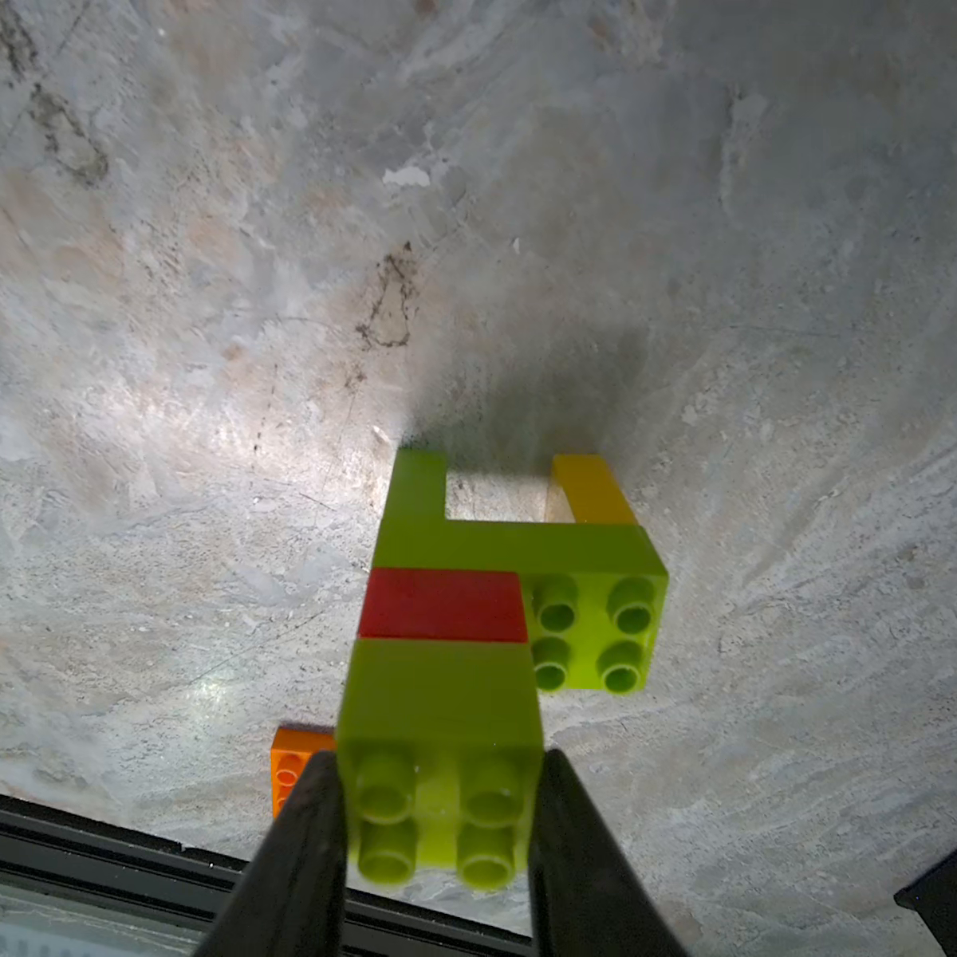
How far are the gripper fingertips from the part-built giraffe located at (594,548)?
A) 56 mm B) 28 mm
A
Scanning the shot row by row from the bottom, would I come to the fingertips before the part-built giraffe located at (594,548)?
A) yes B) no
A
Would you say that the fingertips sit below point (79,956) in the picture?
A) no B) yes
A
